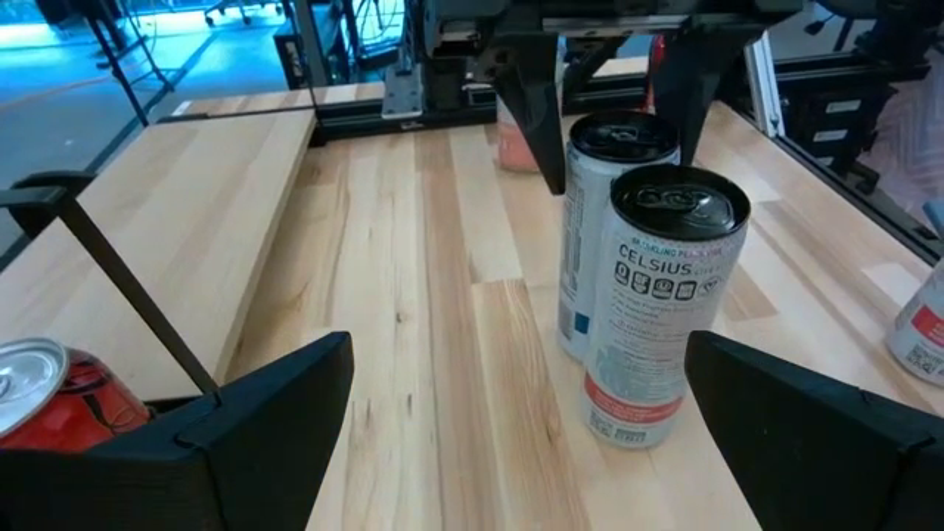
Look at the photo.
If this photo were mirrored side-to-side, on which side of centre would the red can at <70, 406> be: right or left?

Right.

Would the white can at <916, 338> sit on the left once the photo is rotated through 180 degrees?

Yes.

To centre the white can at <916, 338> by extending the frame, which side should I extend, right or left?

Right.

If you set aside whichever of the white can at <916, 338> and the red can at <70, 406> is farther from the camera, is the white can at <916, 338> what remains?

No.

